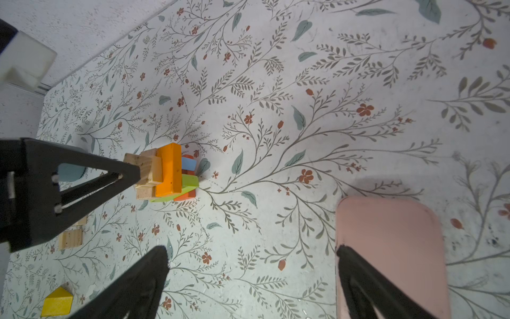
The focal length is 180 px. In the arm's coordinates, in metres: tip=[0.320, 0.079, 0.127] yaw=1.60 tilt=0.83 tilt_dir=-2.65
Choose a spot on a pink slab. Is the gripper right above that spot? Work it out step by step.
Pink slab: at (389, 248)
Going straight down, the gripper lands at: (297, 229)
Gap right in the picture ≈ 0.076 m
Gap up in the picture ≈ -0.006 m
Picture right, in the arm's axes = (cos(yaw), sin(yaw)) = (cos(1.60), sin(1.60)) = (-0.029, 1.000)
Picture up, in the arm's axes = (-sin(yaw), cos(yaw)) = (-1.000, -0.029)
Move = gap right × picture right + gap up × picture up = 0.076 × (-0.029, 1.000) + (-0.006) × (-1.000, -0.029) = (0.004, 0.076) m
Target = tip + move = (0.320, 0.079) + (0.004, 0.076) = (0.324, 0.155) m
Distance to move = √(0.004² + 0.076²) = 0.076 m
Lined up (within 0.02 m)? 0.076 ≥ 0.02, so no
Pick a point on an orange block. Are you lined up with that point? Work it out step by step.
Orange block: at (170, 168)
Going straight down, the gripper lands at: (297, 229)
Gap right in the picture ≈ -0.131 m
Gap up in the picture ≈ 0.065 m
Picture right, in the arm's axes = (cos(yaw), sin(yaw)) = (cos(1.60), sin(1.60)) = (-0.029, 1.000)
Picture up, in the arm's axes = (-sin(yaw), cos(yaw)) = (-1.000, -0.029)
Move = gap right × picture right + gap up × picture up = -0.131 × (-0.029, 1.000) + 0.065 × (-1.000, -0.029) = (-0.061, -0.133) m
Target = tip + move = (0.320, 0.079) + (-0.061, -0.133) = (0.259, -0.054) m
Distance to move = √((-0.061)² + (-0.133)²) = 0.146 m
Lined up (within 0.02 m)? 0.146 ≥ 0.02, so no
